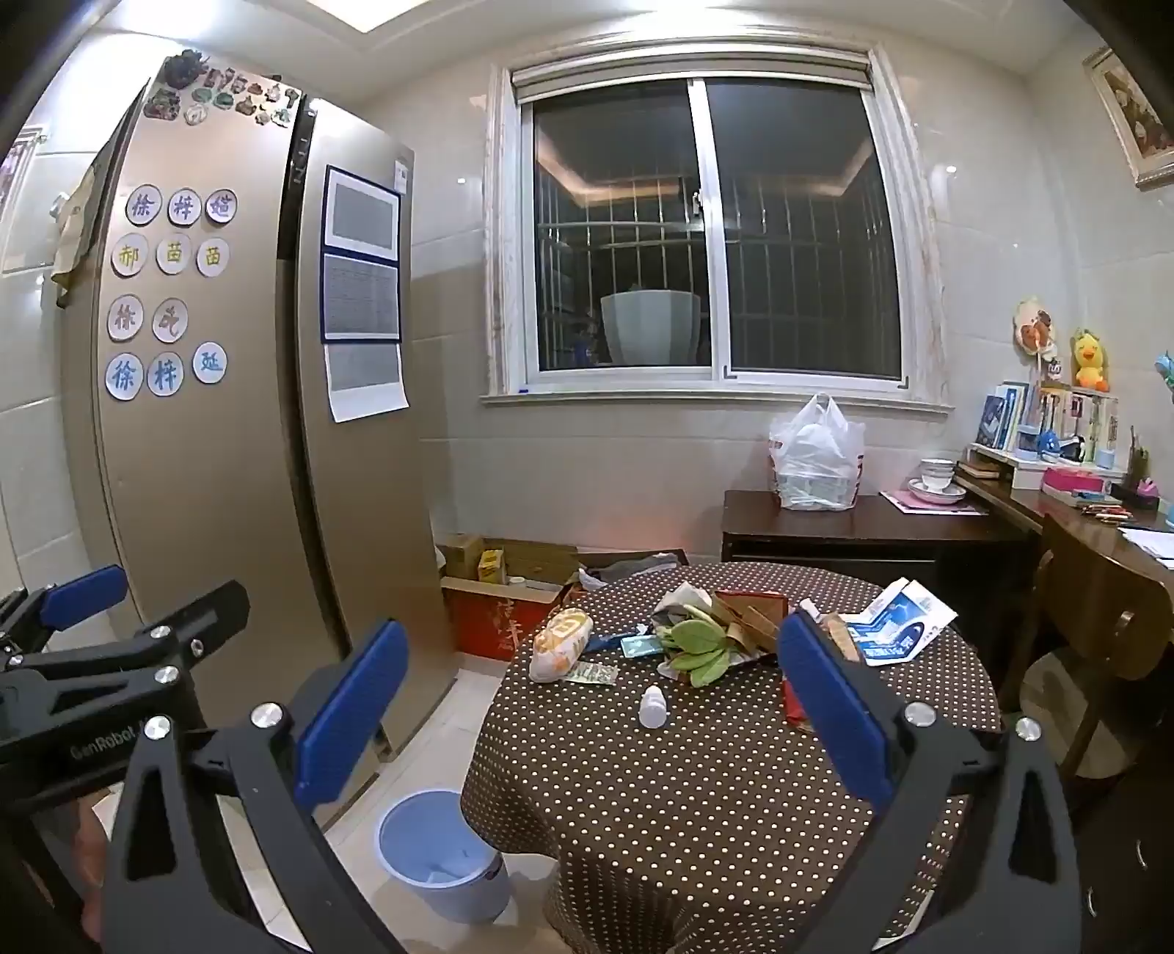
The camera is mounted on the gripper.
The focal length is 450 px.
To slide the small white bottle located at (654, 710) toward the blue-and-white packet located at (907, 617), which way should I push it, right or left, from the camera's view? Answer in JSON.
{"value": "right"}

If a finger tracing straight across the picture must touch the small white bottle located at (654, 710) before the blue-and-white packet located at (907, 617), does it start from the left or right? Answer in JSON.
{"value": "left"}

